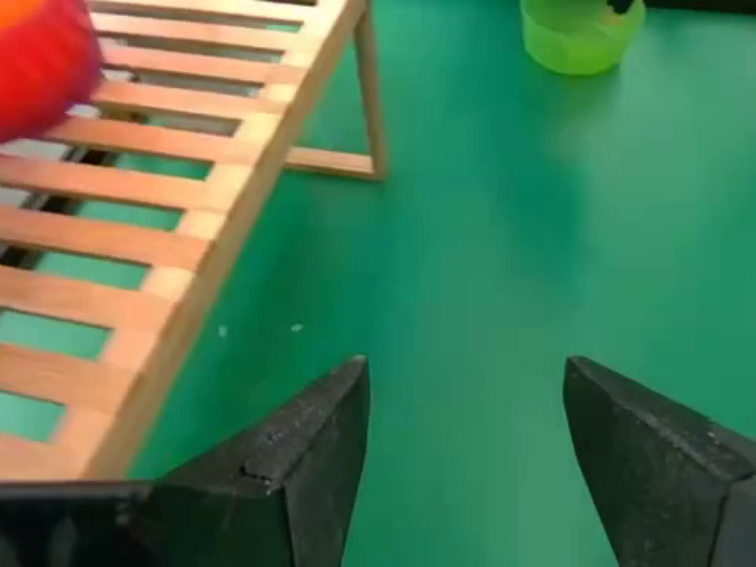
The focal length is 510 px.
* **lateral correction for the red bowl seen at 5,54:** left
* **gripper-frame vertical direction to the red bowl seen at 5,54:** up
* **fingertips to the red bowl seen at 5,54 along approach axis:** 11.5 cm
